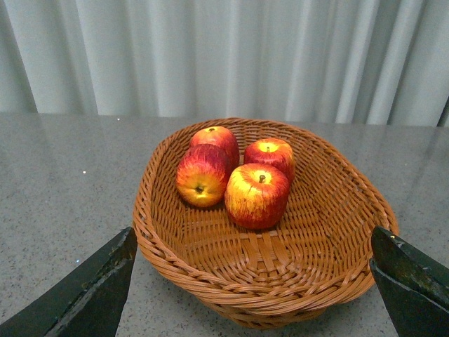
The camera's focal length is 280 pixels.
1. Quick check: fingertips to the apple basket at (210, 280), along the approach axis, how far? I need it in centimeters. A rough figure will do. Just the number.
4
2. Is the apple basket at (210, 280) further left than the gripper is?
yes
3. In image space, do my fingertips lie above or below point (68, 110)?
below
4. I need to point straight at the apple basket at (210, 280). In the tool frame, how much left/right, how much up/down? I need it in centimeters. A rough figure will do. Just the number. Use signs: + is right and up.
[-2, -8]
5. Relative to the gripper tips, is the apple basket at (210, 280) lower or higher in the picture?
lower
